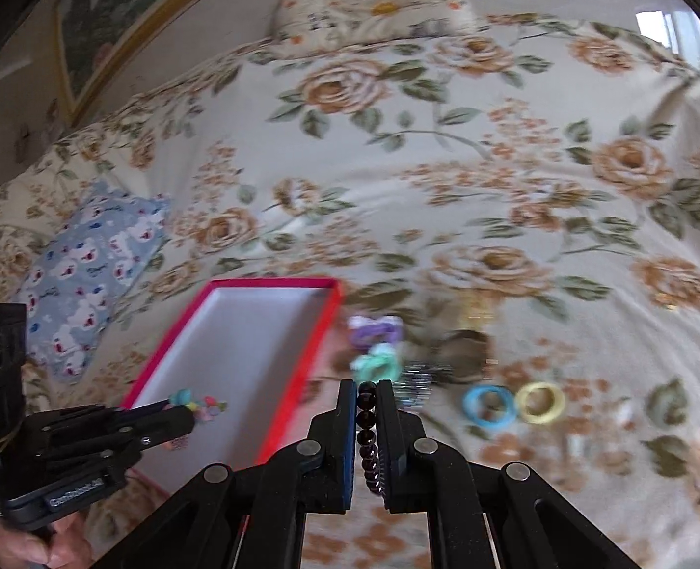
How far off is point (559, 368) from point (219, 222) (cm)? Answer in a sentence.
The distance is about 67.0 cm.
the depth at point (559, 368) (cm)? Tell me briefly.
About 20.8 cm from the camera.
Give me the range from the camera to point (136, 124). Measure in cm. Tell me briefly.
Estimated at 69.3 cm.
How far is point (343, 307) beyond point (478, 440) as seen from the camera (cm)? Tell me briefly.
Roughly 18.1 cm farther from the camera.
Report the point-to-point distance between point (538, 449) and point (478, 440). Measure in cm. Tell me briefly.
About 4.8 cm apart.
